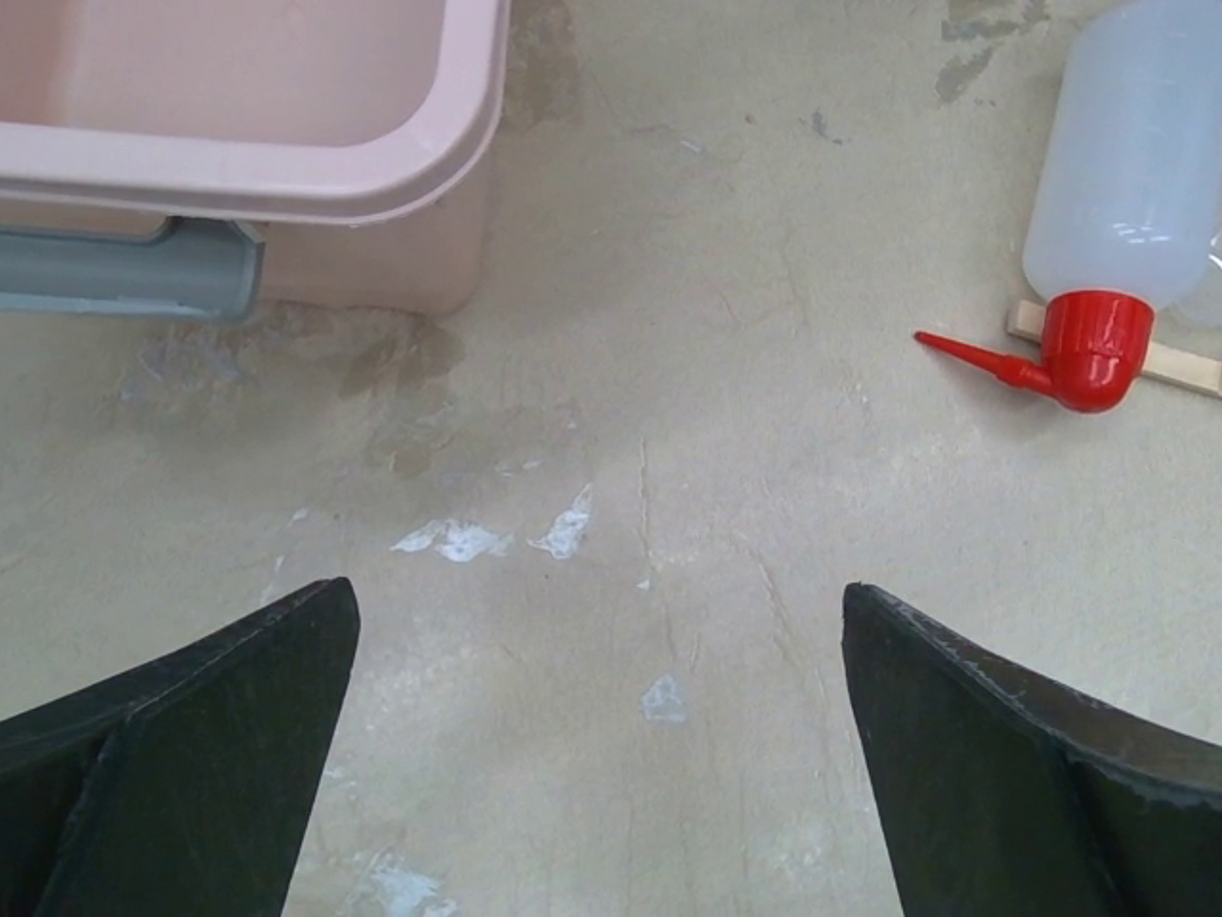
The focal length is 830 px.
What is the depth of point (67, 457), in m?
0.30
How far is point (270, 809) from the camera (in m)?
0.11
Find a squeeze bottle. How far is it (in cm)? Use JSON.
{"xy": [1129, 191], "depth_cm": 28.0}
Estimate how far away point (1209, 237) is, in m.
0.29
